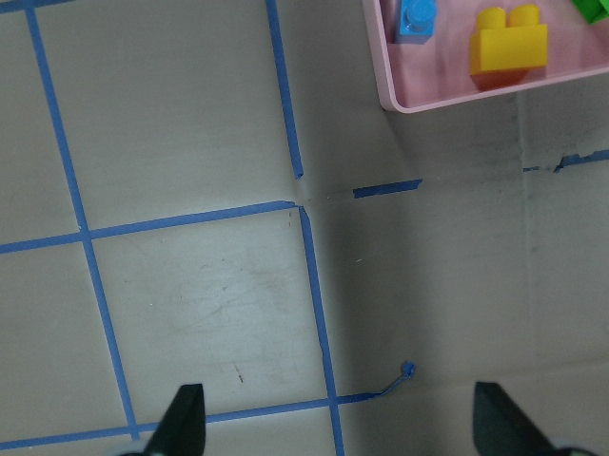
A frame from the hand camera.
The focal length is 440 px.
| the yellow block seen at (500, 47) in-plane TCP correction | right 168 mm and up 199 mm |
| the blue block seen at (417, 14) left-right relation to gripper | right |
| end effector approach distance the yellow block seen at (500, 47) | 282 mm |
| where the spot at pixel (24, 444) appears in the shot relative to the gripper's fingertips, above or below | below |
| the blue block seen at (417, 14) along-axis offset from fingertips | 254 mm |
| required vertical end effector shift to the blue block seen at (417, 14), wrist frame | up 220 mm |
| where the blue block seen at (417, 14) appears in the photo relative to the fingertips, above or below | above |
